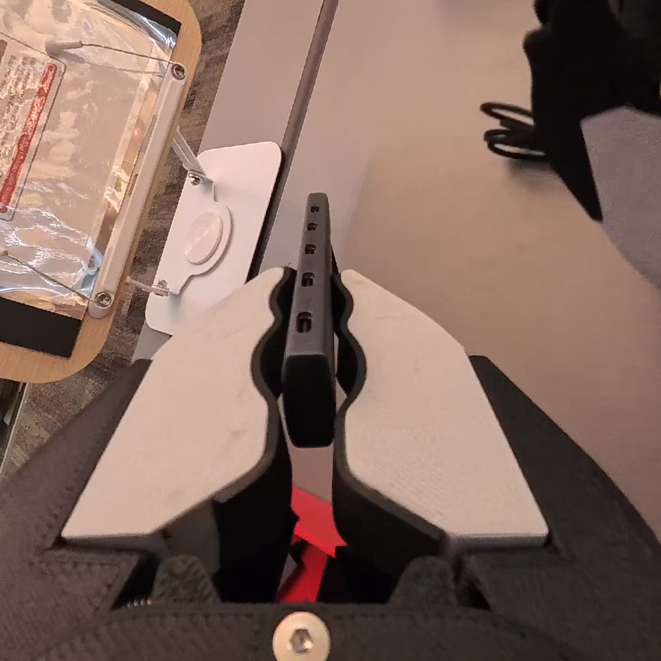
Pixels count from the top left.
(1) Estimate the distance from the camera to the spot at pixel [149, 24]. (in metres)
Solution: 0.368 metres
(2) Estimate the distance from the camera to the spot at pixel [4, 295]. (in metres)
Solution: 0.345 metres
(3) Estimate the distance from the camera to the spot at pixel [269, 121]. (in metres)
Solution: 0.516 metres
